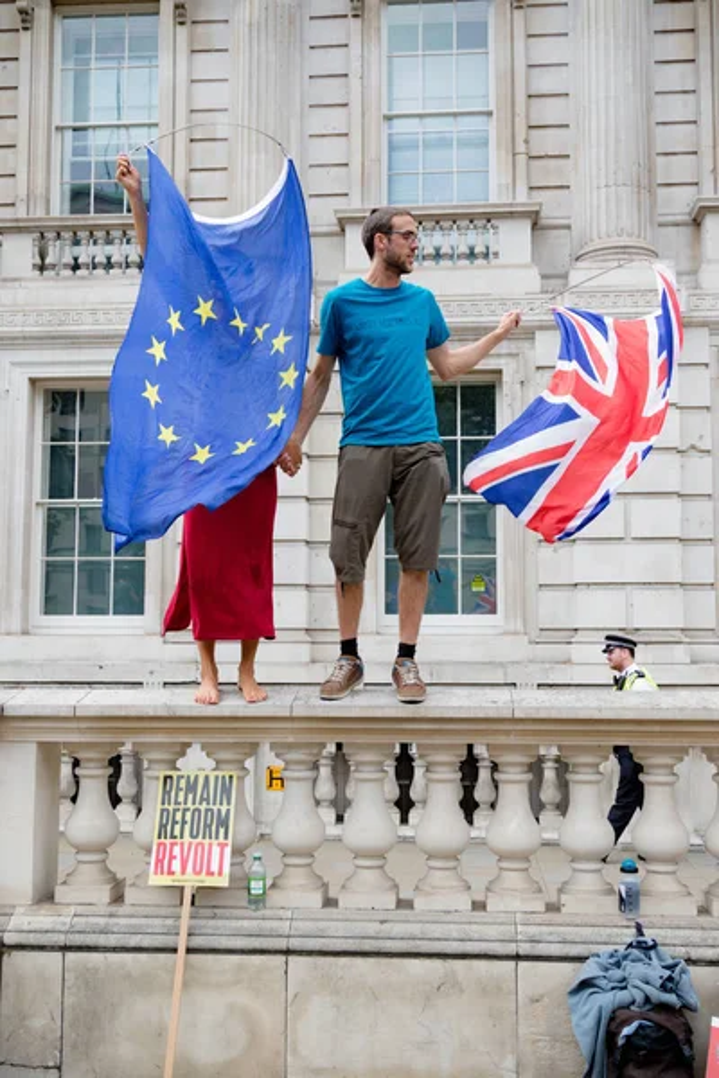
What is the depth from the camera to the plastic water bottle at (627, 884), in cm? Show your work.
Edge pixels: (629, 857), (629, 917)
Real span across the view ≈ 21.1 cm
Span in pixels = 917 - 857 = 60 px
Focal length ≈ 1070 px
Distance = focal length · real span / span in pixels = 1070 · 21.1 / 60 = 376.3 cm
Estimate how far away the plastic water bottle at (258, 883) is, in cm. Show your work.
Edge pixels: (257, 851), (257, 908)
Real span across the view ≈ 20.2 cm
Span in pixels = 908 - 851 = 57 px
Distance = focal length · real span / span in pixels = 1070 · 20.2 / 57 = 379.2 cm
